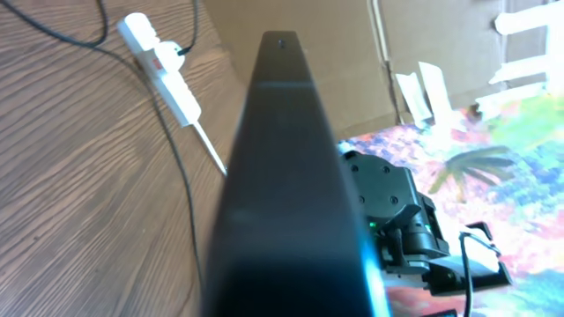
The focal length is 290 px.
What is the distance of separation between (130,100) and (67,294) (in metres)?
0.282

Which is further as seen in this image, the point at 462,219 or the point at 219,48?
the point at 462,219

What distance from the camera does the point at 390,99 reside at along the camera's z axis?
2.969 ft

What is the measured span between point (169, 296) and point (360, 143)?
0.782 meters

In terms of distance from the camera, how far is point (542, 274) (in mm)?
1295

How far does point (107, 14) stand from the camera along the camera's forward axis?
453 mm

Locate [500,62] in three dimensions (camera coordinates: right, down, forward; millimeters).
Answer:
(628, -280, 815)

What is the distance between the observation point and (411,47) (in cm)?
81.5

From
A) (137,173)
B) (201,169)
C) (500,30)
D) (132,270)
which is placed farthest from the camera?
(500,30)

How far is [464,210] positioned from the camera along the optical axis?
1.149 metres

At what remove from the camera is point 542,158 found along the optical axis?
98.1cm

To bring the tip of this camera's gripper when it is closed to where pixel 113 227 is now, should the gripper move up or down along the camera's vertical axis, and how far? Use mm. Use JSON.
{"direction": "down", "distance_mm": 55}

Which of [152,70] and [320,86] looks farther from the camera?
[320,86]

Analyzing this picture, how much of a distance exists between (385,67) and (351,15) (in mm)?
183

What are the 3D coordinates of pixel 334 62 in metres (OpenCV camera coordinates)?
(0.154, -0.288, 0.856)

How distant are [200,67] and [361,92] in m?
0.493

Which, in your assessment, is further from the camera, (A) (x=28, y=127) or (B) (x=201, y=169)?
(B) (x=201, y=169)

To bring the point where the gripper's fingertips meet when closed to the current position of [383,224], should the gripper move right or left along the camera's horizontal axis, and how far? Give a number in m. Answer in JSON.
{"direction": "right", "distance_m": 0.081}

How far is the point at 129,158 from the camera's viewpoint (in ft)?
1.384

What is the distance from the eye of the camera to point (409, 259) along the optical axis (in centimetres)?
27.4

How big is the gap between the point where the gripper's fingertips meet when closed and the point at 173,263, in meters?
0.415

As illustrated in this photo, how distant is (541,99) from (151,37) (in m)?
1.086

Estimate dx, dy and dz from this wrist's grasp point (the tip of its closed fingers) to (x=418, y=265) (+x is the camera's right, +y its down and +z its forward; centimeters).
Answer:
(13.2, 6.9, 18.0)

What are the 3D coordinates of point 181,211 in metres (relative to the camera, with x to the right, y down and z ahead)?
(-0.176, 0.092, 0.500)

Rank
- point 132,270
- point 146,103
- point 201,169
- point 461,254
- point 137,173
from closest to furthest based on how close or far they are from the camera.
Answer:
point 461,254 < point 132,270 < point 137,173 < point 146,103 < point 201,169

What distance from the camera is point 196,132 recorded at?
0.605 m

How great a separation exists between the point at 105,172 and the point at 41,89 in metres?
0.118
